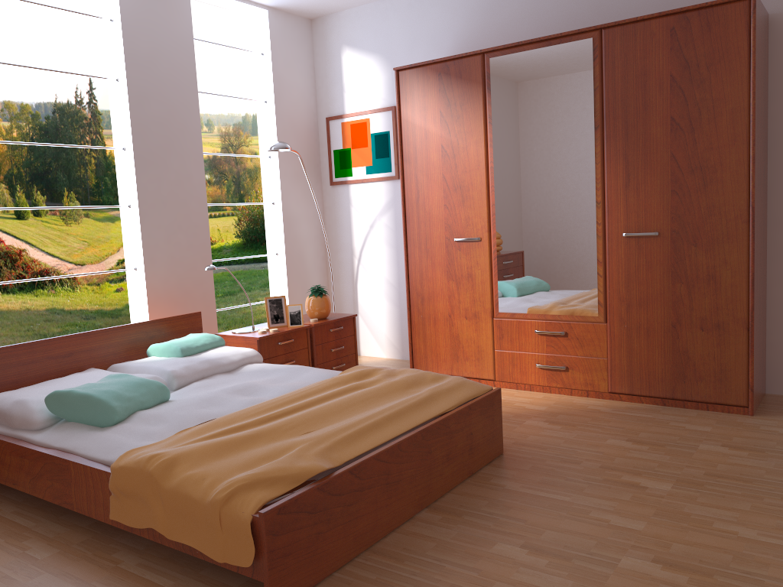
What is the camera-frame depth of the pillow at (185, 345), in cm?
370.2
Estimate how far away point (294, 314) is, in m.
4.128
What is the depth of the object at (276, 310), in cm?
415.9
